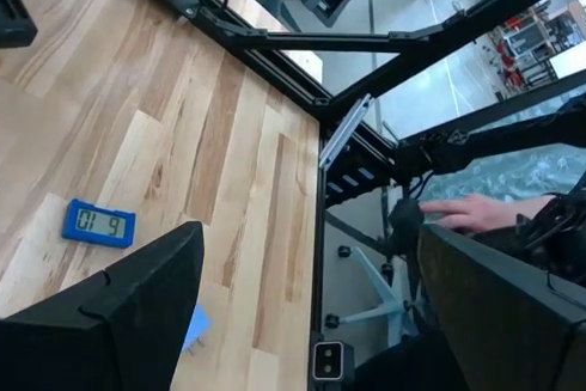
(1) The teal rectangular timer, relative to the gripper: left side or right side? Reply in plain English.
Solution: Should be left.
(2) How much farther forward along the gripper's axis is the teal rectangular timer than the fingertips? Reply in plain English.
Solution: 23.2 centimeters forward.
